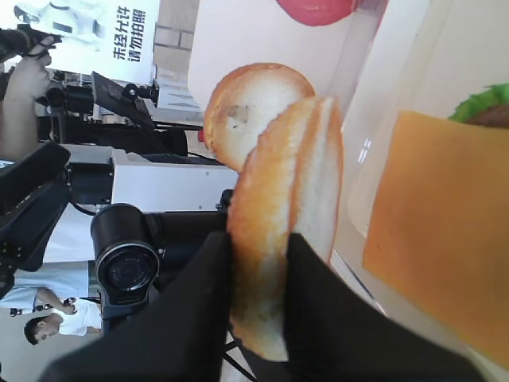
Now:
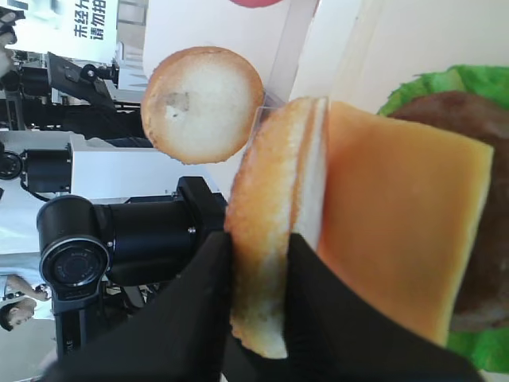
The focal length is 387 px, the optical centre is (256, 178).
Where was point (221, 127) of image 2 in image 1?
hidden
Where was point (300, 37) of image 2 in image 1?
[359, 53]
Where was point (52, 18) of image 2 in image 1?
[94, 41]
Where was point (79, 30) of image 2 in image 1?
[117, 52]
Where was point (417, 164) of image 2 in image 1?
[495, 167]
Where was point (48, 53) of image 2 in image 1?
[93, 73]
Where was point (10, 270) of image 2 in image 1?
[40, 282]
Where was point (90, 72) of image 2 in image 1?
[131, 91]
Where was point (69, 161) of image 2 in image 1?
[111, 174]
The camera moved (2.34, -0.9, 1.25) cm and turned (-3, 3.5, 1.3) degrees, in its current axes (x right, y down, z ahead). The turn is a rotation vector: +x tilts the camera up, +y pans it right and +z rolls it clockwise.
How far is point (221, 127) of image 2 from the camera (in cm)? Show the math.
Same point in image 1: hidden, so can't triangulate
Estimated depth ≈ 31.0 cm
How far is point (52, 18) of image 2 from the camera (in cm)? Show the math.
Same point in image 1: (94, 41)
Lens distortion: small
Without the rotation = (94, 41) rotated by (3, -3.5, -1.3) degrees = (58, 18)
Shift in x = 58 - 52 = 6 px, too small to triangulate
Estimated depth ≈ 245.4 cm
